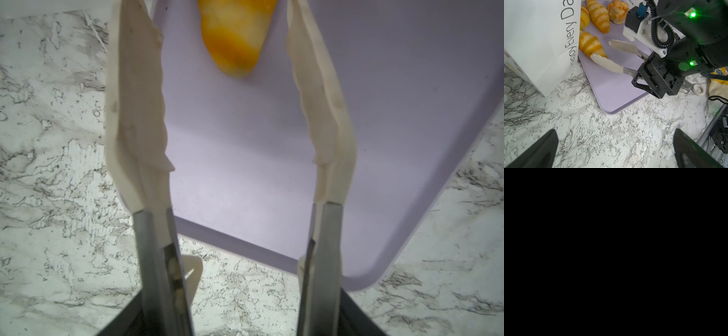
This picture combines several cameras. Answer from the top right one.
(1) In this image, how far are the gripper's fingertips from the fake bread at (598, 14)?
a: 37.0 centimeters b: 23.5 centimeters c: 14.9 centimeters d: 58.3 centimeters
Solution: a: 37.0 centimeters
